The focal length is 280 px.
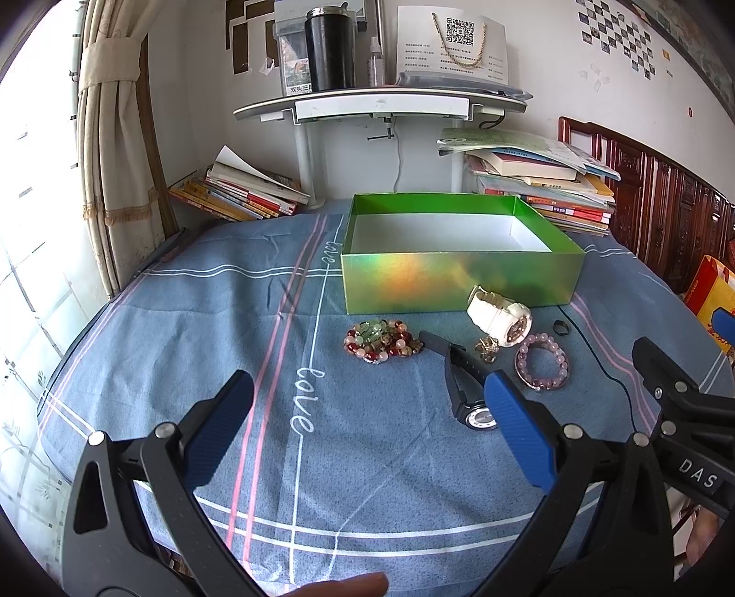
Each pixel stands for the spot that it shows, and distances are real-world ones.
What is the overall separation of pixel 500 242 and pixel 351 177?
0.400 meters

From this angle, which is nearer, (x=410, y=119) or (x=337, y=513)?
(x=337, y=513)

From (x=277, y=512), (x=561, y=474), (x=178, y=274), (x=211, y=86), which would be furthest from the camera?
(x=211, y=86)

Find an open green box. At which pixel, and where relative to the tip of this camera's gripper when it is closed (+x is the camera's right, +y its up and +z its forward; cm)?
(460, 285), offset (9.2, 4.1, 13.9)

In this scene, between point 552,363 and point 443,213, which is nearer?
point 552,363

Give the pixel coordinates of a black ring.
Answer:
(562,327)

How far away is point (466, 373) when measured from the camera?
8.85 inches

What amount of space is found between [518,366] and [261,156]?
683mm

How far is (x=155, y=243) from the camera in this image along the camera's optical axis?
0.445m

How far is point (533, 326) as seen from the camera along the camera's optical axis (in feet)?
0.860

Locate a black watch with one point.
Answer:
[464, 381]

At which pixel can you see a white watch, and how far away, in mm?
[499, 317], 220 mm

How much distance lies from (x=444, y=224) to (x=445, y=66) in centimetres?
32.4

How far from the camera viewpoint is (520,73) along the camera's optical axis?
467 mm

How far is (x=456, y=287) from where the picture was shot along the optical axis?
27.1 centimetres

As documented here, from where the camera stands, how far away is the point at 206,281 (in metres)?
0.372

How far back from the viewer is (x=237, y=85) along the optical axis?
1.622 feet

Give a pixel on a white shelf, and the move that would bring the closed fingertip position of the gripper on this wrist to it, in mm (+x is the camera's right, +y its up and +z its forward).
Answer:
(381, 106), offset (20, 283, 190)

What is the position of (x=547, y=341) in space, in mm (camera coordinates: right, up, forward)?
(172, -48, 227)

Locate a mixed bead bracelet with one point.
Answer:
[381,342]

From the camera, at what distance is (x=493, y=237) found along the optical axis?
1.388ft

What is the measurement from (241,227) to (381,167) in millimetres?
353

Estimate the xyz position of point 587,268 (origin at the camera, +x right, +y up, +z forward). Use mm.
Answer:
(336, 35, 334)
